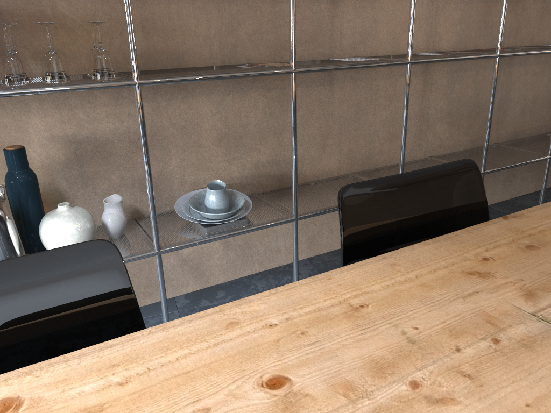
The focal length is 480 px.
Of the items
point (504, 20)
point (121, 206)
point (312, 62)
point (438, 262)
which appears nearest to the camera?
point (438, 262)

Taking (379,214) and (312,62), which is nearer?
(379,214)

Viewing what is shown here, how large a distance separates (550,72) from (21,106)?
304 centimetres

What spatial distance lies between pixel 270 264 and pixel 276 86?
2.84 ft

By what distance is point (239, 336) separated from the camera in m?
0.68

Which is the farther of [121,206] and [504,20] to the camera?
[504,20]

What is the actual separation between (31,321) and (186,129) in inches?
52.6

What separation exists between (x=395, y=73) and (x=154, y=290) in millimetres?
1589

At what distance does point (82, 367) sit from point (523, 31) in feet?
10.0

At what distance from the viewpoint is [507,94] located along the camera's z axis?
2.92 metres

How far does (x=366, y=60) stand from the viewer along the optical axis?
7.18 feet

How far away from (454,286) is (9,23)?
1328 millimetres

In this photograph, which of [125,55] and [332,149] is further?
[332,149]

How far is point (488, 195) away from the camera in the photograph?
3125 millimetres

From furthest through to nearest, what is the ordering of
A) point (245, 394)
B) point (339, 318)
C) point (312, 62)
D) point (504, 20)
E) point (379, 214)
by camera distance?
point (504, 20) → point (312, 62) → point (379, 214) → point (339, 318) → point (245, 394)

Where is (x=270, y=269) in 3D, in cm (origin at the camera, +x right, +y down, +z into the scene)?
(-3, 32, 239)

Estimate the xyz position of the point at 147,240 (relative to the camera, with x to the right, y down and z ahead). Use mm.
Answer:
(-465, 128, 1736)

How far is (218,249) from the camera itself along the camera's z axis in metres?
2.21

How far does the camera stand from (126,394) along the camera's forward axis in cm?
58

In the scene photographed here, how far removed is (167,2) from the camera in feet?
5.85

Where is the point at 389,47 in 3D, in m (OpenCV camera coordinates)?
(0.56, -0.79, 2.36)

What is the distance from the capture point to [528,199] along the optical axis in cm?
323

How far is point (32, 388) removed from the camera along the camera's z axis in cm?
59
